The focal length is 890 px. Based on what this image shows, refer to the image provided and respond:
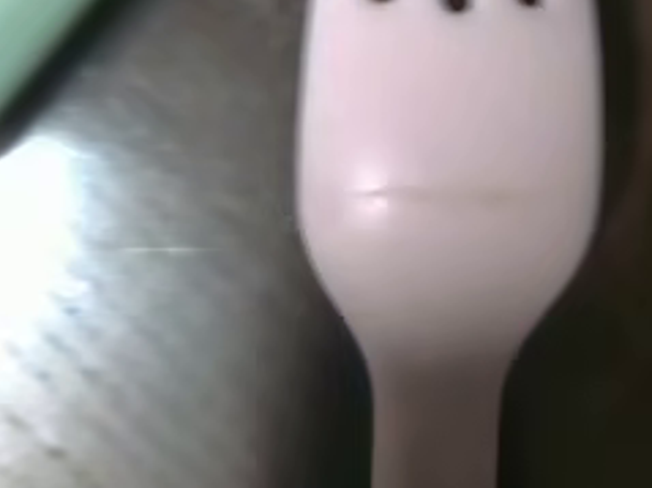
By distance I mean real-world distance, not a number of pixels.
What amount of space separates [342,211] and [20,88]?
0.033 m

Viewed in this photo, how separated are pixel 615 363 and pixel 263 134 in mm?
44

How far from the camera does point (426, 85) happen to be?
83 mm

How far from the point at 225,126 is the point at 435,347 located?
0.030 meters

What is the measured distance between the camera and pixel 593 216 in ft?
0.276

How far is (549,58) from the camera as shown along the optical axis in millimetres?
82

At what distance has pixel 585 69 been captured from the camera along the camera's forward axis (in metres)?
0.082

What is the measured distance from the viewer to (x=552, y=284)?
84 millimetres

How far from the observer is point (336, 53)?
8.3 cm

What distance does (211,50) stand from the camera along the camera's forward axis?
0.087 m

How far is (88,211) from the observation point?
0.090 meters

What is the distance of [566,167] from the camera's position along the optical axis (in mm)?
83

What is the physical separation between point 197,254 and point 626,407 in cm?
4.8

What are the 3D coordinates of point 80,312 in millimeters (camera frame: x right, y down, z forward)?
(-24, 7, 92)

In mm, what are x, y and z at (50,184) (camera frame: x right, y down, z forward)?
(-26, -6, 90)

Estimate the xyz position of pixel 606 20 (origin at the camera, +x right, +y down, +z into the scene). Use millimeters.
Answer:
(28, -22, 85)

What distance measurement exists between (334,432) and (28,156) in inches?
1.62
